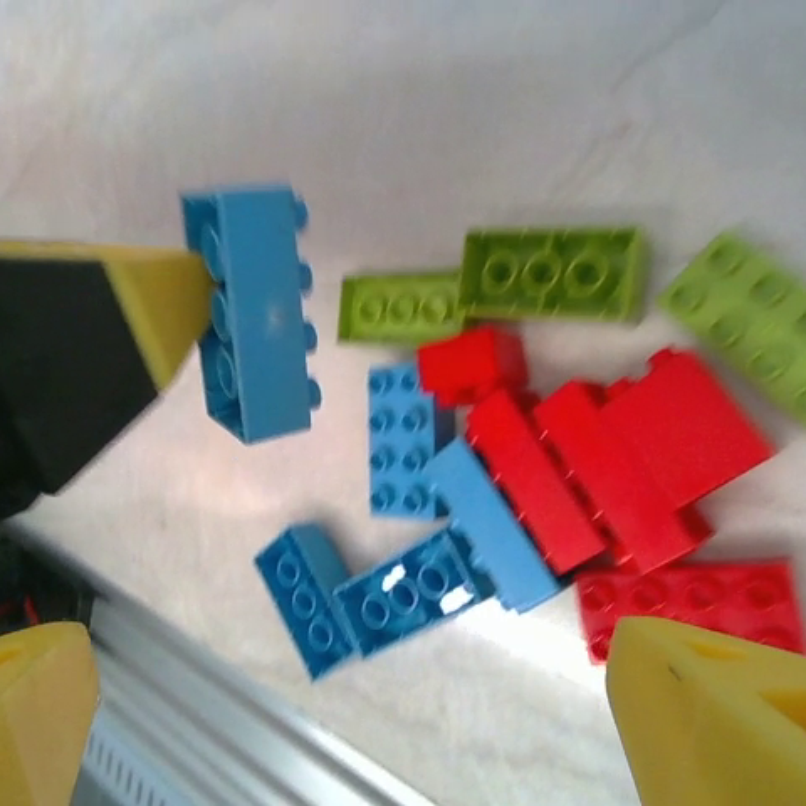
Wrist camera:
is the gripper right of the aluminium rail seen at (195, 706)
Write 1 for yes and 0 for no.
1
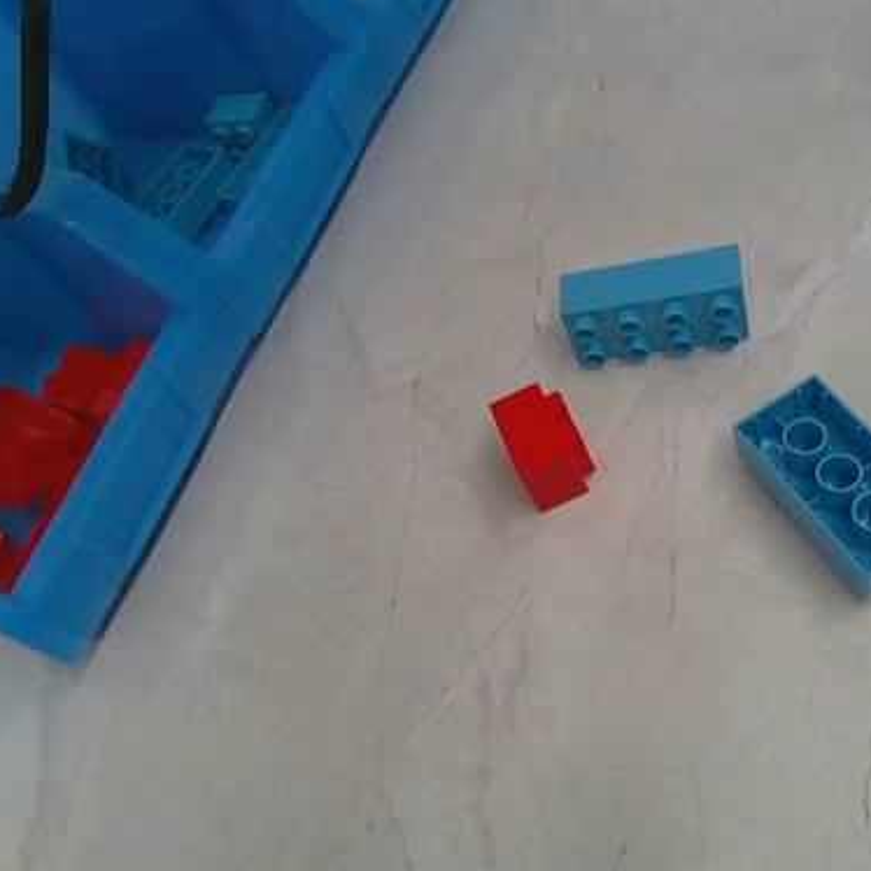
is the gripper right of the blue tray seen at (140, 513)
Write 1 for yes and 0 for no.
1
